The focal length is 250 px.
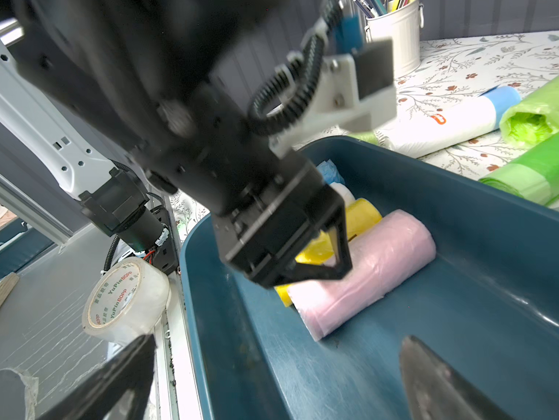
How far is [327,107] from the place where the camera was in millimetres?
154

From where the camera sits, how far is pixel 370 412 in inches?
7.10

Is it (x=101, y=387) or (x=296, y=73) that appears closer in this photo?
(x=101, y=387)

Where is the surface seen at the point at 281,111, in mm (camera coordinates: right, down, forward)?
(1, -44, 117)

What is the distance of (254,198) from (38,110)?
0.335 metres

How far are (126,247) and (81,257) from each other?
6.34 inches

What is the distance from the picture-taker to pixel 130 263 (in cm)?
34.3

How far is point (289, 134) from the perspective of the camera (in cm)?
13.8

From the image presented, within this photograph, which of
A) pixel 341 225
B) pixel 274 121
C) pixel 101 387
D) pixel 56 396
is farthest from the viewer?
pixel 56 396

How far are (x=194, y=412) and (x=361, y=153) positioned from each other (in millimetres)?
306

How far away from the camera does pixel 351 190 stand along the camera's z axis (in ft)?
1.100

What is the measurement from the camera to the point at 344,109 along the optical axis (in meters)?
0.150

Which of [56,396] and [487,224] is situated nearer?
[487,224]

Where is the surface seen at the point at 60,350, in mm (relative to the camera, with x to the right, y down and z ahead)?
(-329, 196, 370)

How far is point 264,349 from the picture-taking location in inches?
9.63

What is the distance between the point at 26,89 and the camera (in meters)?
0.282

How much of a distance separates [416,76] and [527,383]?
0.501 metres

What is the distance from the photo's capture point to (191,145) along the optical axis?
0.110 meters

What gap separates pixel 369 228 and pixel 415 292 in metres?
0.065

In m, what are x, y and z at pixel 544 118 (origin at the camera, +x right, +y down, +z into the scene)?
(0.279, -0.090, 0.259)

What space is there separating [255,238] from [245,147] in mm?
44

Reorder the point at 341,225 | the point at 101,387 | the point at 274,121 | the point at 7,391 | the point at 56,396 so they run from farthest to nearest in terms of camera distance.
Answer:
1. the point at 7,391
2. the point at 56,396
3. the point at 341,225
4. the point at 274,121
5. the point at 101,387

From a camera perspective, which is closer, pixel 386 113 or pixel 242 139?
pixel 242 139
